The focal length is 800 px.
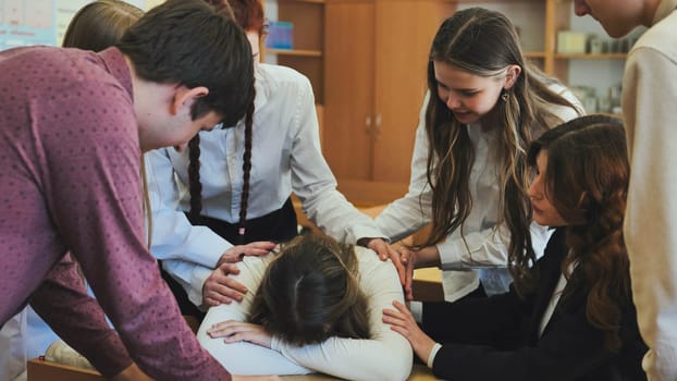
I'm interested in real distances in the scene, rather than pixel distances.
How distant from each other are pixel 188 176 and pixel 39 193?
36.5 inches

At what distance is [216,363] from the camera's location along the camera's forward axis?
1249 mm

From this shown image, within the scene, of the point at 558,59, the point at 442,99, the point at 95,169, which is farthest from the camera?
the point at 558,59

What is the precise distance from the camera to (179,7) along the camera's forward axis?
1146mm

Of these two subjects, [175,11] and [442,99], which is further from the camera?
[442,99]

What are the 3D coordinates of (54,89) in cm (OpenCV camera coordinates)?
(-36, -13, 101)

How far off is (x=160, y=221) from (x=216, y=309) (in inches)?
12.6

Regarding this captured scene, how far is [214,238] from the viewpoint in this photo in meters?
1.83

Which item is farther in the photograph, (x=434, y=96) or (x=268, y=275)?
(x=434, y=96)

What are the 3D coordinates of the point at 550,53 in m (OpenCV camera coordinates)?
(1.45, -0.93, 5.47)

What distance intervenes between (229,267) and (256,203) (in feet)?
1.18

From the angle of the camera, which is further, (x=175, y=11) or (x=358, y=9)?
(x=358, y=9)

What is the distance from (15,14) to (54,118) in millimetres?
2051

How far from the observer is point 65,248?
3.68 ft

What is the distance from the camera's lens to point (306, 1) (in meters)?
6.14

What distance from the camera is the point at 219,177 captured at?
199cm

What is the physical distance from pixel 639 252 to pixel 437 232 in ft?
3.20

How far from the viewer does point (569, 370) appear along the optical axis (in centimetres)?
142

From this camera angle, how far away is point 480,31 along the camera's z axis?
5.94 ft

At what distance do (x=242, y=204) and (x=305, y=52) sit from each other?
4261mm

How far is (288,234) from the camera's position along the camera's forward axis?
6.94ft

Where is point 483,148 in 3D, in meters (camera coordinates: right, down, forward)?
(0.36, -0.10, 1.99)

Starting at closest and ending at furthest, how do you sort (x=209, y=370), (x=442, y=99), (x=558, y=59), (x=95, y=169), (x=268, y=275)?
(x=95, y=169) < (x=209, y=370) < (x=268, y=275) < (x=442, y=99) < (x=558, y=59)
